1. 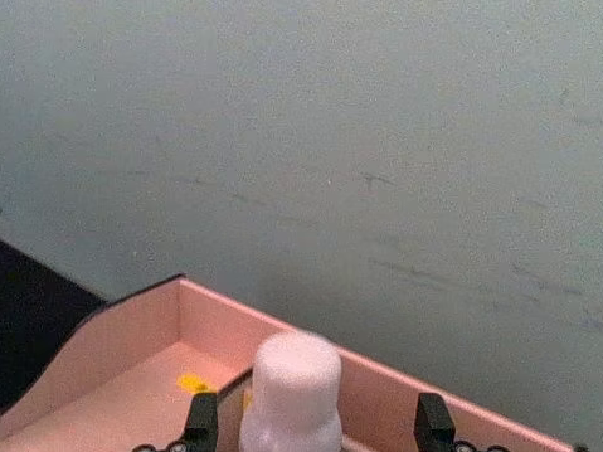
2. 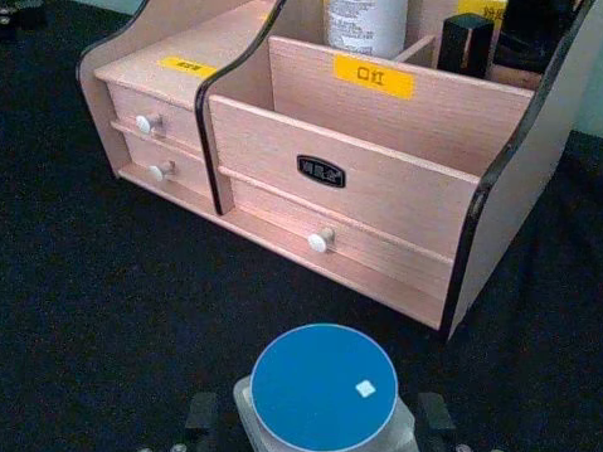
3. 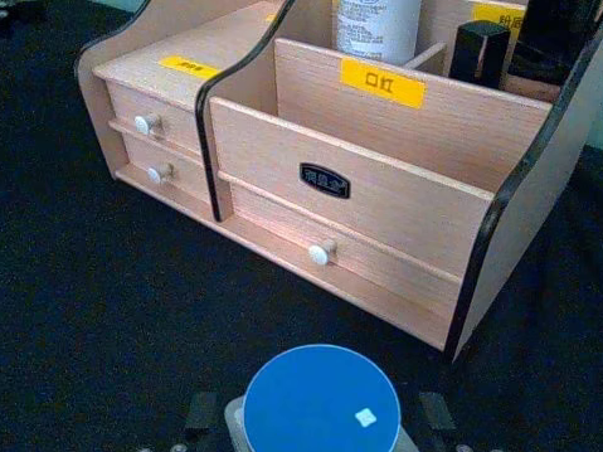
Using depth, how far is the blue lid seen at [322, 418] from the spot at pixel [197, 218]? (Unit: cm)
19.8
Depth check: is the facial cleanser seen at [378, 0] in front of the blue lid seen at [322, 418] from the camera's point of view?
no
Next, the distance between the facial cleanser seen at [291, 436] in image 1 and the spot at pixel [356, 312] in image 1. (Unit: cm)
20.1
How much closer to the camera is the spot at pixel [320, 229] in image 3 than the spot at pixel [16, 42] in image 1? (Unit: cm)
29.3
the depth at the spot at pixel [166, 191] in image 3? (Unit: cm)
35.0
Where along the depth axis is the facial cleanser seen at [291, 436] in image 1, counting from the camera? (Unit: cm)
19.0
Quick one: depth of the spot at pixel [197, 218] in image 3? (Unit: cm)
33.1
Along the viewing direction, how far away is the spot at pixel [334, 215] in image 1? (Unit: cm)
37.6
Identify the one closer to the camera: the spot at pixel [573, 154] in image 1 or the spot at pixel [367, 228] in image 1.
spot at pixel [573, 154] in image 1
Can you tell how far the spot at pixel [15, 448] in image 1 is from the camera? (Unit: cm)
26.9
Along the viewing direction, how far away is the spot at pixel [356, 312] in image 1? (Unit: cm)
38.6
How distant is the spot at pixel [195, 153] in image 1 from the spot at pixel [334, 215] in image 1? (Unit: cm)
14.9
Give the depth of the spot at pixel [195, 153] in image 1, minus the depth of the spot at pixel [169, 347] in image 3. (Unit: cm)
18.9
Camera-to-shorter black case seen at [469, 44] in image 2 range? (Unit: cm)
25.8
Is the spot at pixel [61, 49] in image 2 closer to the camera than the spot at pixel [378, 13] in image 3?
no
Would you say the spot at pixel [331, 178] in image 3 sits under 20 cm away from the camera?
no
